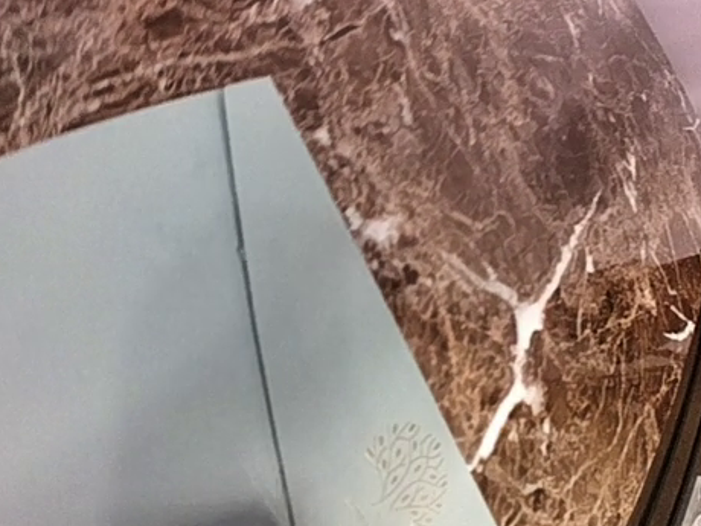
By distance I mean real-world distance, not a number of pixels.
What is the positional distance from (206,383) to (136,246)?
0.032 metres

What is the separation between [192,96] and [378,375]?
0.275 ft

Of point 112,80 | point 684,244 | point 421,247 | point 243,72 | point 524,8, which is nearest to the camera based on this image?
point 112,80

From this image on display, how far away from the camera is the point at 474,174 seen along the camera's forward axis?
177 mm

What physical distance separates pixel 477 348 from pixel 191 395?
0.090m

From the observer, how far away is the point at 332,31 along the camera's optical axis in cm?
15.6

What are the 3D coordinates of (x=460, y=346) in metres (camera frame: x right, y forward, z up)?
(0.033, 0.152, -0.025)

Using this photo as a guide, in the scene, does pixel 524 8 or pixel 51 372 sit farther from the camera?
pixel 524 8

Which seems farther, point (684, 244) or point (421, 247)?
point (684, 244)

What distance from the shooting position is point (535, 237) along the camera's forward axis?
19.0 cm

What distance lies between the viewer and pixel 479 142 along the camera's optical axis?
0.183 metres

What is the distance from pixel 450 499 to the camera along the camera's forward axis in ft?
0.438

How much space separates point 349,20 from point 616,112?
20.0cm

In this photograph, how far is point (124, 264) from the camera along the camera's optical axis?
100 millimetres

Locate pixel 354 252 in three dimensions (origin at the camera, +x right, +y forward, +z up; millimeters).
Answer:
(1, 135, 3)

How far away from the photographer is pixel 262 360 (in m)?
0.113

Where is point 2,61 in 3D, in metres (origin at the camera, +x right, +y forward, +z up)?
(-0.079, 0.095, 0.047)

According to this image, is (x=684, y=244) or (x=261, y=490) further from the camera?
(x=684, y=244)

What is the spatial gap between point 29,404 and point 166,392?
0.093ft

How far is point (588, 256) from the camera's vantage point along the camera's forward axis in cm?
21.1

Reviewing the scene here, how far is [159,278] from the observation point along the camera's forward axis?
104 millimetres

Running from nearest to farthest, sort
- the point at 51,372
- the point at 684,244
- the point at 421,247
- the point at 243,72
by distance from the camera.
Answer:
the point at 51,372 → the point at 243,72 → the point at 421,247 → the point at 684,244

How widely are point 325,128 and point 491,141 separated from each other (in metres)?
0.075
